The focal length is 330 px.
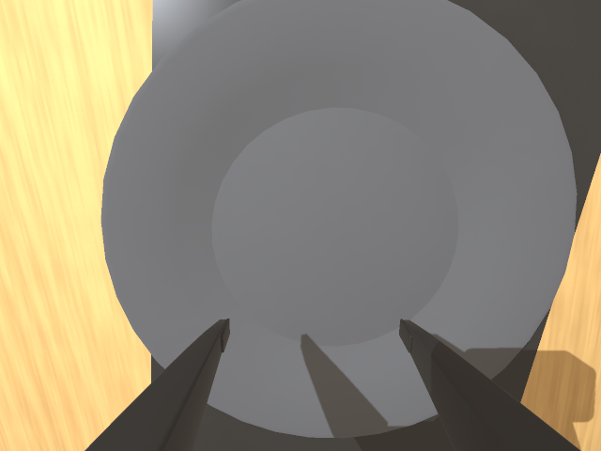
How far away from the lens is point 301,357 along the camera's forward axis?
0.218m

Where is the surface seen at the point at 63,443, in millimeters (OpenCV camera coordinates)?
(-174, 160, 245)

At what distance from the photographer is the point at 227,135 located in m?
0.183

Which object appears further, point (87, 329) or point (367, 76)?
point (87, 329)

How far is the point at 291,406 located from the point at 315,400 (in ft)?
0.051

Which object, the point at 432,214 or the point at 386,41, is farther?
the point at 432,214

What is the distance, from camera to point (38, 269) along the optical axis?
0.695ft

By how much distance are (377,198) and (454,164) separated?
4.7 cm

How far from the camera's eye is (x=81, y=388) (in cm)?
23.3

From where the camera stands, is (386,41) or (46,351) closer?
(386,41)

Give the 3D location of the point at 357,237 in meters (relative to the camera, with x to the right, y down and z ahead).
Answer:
(0.034, 0.007, 0.201)

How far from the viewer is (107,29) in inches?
7.05

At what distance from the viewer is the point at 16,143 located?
0.193 metres

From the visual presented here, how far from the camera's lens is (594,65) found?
183 millimetres

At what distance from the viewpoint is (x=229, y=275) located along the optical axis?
0.207 m

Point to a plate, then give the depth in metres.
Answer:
(338, 205), 0.197 metres

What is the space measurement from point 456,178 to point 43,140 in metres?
0.240

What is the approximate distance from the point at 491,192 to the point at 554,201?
1.22 inches
